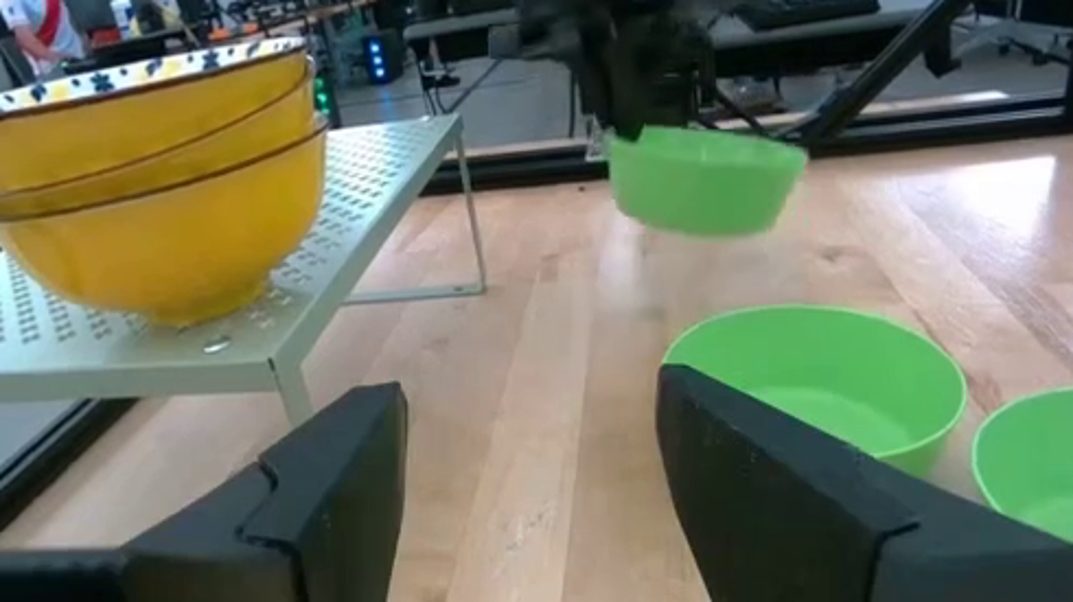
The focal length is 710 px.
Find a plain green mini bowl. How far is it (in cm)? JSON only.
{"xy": [855, 373], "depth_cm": 34.1}
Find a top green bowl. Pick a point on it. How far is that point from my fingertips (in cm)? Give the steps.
Where the fingertips would meet: at (524, 391), depth ≈ 11.0 cm
Top green bowl: at (699, 182), depth ≈ 40.8 cm
Ahead = object depth − fingertip depth = 40.8 − 11.0 = 29.8 cm
Right of the fingertips ≈ 12.9 cm
Down from the fingertips ≈ -6.8 cm
Straight-line distance = √(ahead² + right² + down²) = √(29.8² + 12.9² + (-6.8)²) = 33.2 cm
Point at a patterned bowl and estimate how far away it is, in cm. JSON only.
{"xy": [38, 136], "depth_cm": 18.3}
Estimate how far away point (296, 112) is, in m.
0.223
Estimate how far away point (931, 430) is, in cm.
29.1
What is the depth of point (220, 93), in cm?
19.6
